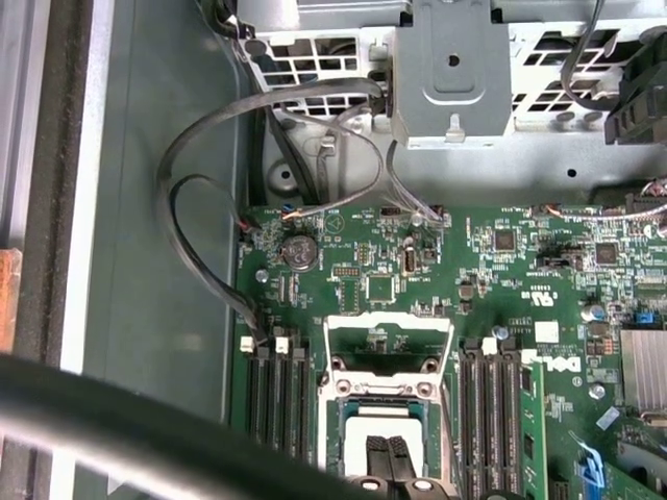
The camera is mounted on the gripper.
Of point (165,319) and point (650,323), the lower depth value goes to point (165,319).
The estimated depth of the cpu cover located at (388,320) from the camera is 243 mm.
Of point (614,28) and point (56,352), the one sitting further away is point (614,28).
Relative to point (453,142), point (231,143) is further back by 77 mm.
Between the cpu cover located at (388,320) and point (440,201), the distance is 84 mm.
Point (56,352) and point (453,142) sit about 159 mm from each other.
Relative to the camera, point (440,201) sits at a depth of 265 mm.
